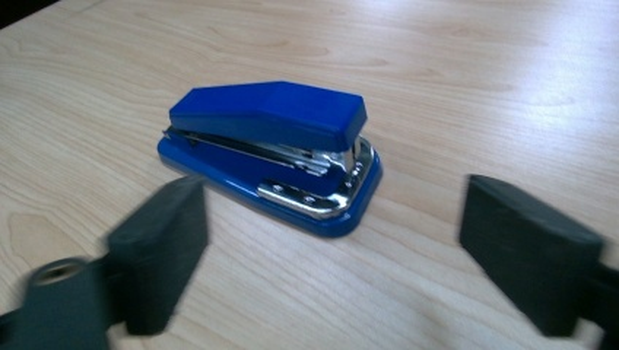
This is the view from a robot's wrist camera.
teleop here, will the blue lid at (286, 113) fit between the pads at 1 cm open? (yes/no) no
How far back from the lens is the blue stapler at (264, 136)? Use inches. 5.7 in
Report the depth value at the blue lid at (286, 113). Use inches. 5.2 in
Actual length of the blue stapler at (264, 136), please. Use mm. 118 mm
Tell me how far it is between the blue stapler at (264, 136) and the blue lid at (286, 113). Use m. 0.019 m
